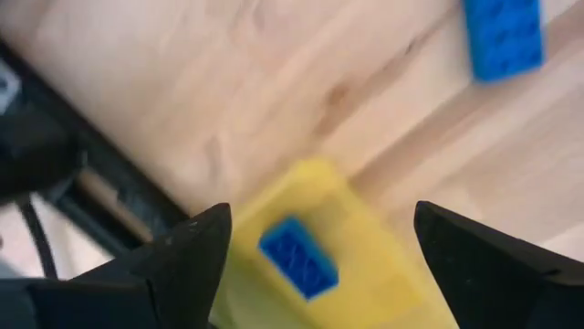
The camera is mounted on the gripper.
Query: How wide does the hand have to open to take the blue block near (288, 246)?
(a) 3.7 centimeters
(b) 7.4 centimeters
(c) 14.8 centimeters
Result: a
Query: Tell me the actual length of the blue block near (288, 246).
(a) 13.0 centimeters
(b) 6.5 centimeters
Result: b
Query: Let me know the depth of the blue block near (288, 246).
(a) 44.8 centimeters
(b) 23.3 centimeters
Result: b
